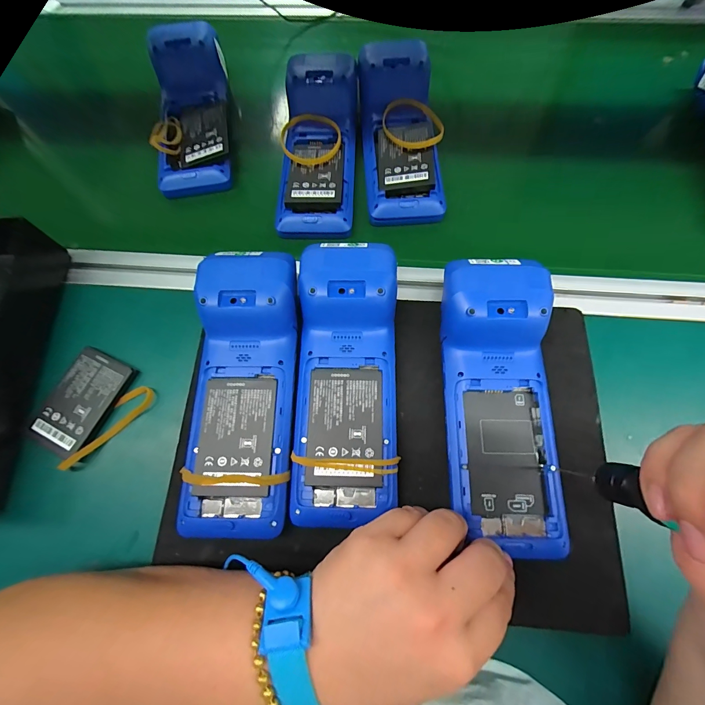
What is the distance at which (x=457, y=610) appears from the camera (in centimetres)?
16.7

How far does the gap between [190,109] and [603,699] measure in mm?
666

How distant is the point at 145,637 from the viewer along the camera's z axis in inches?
7.63

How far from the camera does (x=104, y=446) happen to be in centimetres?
29.3

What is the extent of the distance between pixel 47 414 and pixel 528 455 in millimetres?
401

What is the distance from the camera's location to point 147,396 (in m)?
0.298

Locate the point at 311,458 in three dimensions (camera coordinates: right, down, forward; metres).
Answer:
(-0.031, 0.080, 0.254)

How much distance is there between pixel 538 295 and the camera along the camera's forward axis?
0.254 meters

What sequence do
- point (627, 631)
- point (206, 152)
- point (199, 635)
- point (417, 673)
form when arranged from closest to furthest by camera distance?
point (417, 673)
point (199, 635)
point (627, 631)
point (206, 152)

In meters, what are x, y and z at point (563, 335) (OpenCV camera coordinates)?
(0.189, -0.015, 0.300)

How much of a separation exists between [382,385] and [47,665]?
25.5cm

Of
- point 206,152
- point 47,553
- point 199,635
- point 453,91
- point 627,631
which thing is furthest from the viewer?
point 453,91

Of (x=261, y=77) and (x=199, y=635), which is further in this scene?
(x=261, y=77)

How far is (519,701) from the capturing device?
8.15 inches

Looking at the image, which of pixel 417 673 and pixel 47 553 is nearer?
pixel 417 673

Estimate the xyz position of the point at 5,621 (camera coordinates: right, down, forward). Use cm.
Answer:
(-20.5, 15.8, 19.8)

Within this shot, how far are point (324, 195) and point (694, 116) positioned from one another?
447mm

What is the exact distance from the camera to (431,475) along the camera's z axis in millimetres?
270

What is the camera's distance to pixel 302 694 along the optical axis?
0.175 metres

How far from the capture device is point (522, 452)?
260 mm

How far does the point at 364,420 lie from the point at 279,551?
116 millimetres

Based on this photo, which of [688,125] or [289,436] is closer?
[289,436]

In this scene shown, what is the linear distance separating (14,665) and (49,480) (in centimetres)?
14.1
